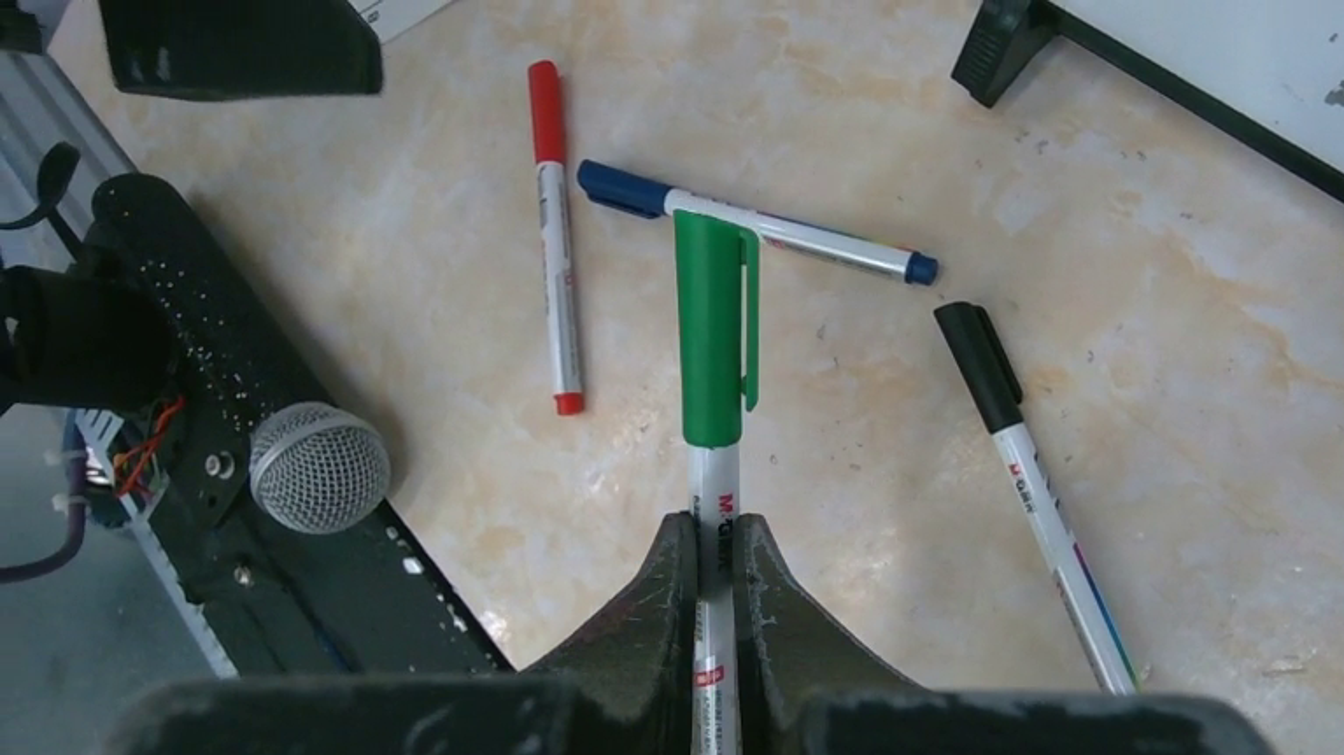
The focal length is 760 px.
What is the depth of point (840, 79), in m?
0.26
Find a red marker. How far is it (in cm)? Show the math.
Position in the image: (549, 139)
Endpoints: (543, 61), (570, 414)
Size in pixels = sqrt((570 - 543)^2 + (414 - 61)^2) = 354 px
True size ≈ 14.1 cm
Depth = focal length * true size / size in pixels = 760 * 14.1 / 354 = 30.3 cm
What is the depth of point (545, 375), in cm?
30.1
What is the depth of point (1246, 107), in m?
0.19
